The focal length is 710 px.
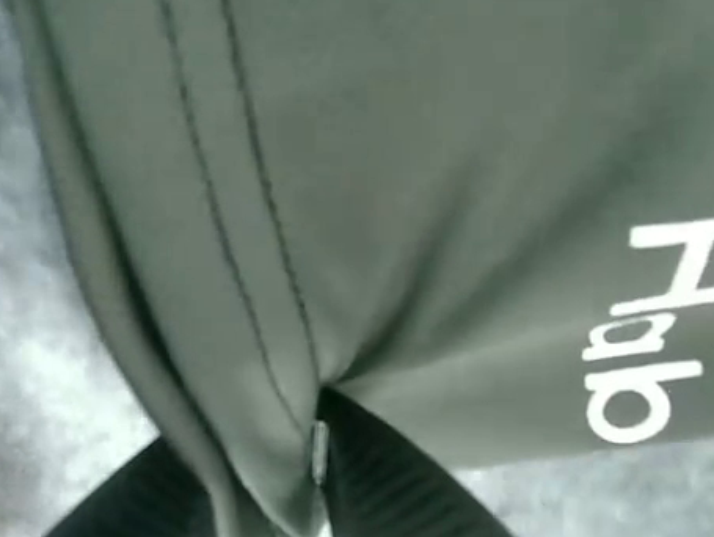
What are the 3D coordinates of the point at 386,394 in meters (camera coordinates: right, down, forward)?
(0.005, 0.021, 0.119)

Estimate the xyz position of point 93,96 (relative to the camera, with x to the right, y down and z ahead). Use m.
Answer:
(-0.031, -0.020, 0.081)

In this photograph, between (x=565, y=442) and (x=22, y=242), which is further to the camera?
(x=565, y=442)

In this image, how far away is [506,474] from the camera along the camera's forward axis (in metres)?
0.140

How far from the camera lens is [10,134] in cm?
8.7

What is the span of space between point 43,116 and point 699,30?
80 millimetres

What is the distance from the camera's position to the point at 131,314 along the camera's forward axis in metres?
0.097

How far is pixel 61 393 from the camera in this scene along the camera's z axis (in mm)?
111

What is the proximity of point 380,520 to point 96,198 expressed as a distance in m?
0.056

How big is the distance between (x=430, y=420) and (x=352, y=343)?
25 mm

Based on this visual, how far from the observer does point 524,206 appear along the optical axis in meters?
0.101

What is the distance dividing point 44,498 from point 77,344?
3.7 centimetres

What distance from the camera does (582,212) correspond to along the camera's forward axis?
103 millimetres

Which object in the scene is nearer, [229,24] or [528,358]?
[229,24]

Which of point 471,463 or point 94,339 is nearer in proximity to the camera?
point 94,339

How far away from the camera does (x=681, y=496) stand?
0.156 meters

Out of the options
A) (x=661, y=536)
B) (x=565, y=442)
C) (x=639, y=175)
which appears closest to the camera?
(x=639, y=175)

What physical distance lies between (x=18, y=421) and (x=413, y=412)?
66 millimetres

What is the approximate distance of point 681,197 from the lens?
0.342 ft

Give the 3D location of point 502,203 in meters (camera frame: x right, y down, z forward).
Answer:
(0.020, -0.009, 0.100)

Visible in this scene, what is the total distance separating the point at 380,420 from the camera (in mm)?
112

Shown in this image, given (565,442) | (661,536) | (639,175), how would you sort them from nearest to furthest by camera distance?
(639,175), (565,442), (661,536)

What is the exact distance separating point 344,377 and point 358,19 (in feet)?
0.183
